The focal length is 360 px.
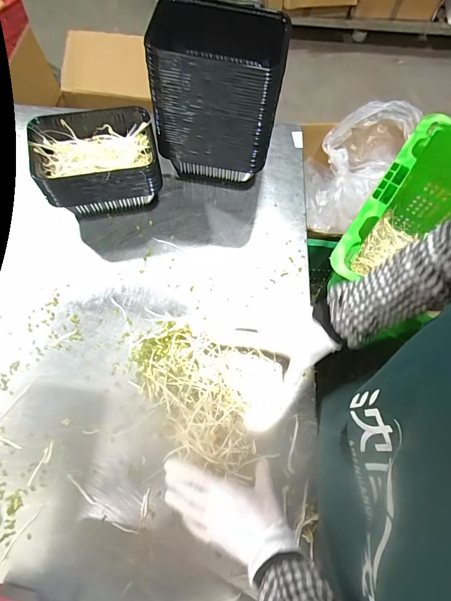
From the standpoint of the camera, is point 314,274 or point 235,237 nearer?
point 235,237

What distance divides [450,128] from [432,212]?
21.2cm

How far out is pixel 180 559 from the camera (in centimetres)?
45.4

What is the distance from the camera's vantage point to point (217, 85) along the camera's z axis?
0.487m

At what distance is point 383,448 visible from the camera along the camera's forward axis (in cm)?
26.7

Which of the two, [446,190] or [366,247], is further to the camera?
[446,190]

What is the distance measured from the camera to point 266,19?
1.686 ft

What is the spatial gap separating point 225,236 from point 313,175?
64.2 centimetres

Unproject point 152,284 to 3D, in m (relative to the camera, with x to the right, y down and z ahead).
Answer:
(-0.120, -0.027, 0.596)

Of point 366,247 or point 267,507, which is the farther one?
point 366,247

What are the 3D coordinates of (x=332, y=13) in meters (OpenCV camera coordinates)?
(0.626, -1.687, 2.121)

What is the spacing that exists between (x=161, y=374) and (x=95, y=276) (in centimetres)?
20.6

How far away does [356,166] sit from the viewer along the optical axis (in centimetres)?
127.1

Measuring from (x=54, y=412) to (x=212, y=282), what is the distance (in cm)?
30.5

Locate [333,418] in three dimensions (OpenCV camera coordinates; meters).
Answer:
(0.156, 0.170, 0.522)

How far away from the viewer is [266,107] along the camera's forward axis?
51.0cm

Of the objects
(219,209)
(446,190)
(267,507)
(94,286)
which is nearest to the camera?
(267,507)

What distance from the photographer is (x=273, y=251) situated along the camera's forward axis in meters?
0.634

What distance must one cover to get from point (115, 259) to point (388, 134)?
1.058 meters

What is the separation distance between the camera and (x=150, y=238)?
630 mm

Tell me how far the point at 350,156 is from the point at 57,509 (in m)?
1.289

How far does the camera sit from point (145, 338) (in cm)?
55.5

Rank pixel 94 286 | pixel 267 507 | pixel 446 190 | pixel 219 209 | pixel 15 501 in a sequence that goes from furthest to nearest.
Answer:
pixel 446 190, pixel 219 209, pixel 94 286, pixel 15 501, pixel 267 507
